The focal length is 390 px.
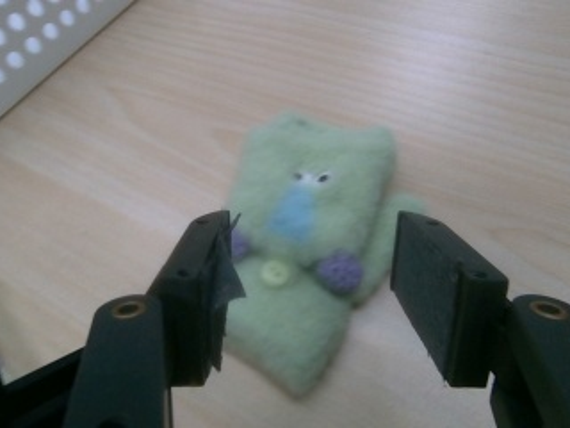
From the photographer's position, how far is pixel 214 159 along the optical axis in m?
0.203

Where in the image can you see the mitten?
(305, 259)

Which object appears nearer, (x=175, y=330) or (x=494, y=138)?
(x=175, y=330)

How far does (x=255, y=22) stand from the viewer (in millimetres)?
261

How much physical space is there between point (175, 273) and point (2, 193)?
19.3cm

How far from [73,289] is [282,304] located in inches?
3.89

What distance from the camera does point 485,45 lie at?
226mm

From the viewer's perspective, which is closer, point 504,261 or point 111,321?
point 111,321

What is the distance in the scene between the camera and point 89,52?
263 mm

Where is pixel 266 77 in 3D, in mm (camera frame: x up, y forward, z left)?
(82, 232, 11)

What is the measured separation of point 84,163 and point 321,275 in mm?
150

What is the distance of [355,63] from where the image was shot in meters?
0.230

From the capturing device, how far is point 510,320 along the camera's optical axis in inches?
2.66

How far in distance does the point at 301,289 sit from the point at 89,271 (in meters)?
0.101

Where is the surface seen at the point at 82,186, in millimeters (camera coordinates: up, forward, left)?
(15, 203, 108)

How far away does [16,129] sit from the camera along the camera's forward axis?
0.231m

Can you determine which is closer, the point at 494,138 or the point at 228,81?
the point at 494,138

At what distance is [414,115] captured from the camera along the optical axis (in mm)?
204
